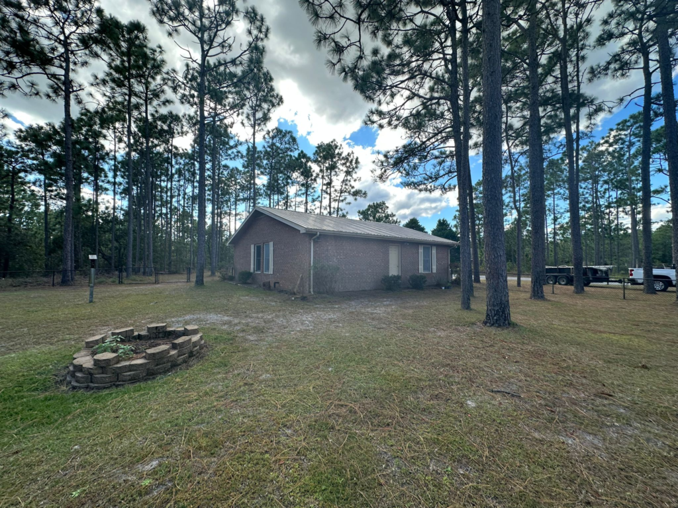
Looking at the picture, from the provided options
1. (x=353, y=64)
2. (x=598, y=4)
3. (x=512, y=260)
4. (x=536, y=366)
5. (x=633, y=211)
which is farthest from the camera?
(x=512, y=260)

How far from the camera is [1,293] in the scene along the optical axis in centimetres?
893

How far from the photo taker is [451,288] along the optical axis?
13.1 meters

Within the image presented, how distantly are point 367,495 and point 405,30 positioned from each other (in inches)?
404

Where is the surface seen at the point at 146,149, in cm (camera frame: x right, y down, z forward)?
(-1377, -751, 1755)

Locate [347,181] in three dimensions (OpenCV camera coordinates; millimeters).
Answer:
(858, -7514, 25406)

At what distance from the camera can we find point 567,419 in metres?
2.11

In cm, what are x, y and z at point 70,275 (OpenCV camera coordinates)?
(-1312, 105, 1198)

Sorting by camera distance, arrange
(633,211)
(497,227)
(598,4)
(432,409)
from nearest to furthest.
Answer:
1. (432,409)
2. (497,227)
3. (598,4)
4. (633,211)

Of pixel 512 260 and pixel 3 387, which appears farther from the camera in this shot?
pixel 512 260

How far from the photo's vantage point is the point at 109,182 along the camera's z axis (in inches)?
781

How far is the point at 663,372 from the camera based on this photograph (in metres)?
3.00

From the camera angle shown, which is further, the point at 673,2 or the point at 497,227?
the point at 673,2

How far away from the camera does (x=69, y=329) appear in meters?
4.61

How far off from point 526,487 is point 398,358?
204 centimetres

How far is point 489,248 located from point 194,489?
5.79 meters

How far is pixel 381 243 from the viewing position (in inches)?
464

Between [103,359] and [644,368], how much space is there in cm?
641

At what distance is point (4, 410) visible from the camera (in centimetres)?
213

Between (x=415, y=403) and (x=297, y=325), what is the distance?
132 inches

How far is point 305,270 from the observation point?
9836 millimetres

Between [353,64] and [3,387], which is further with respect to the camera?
[353,64]

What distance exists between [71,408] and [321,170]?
956 inches
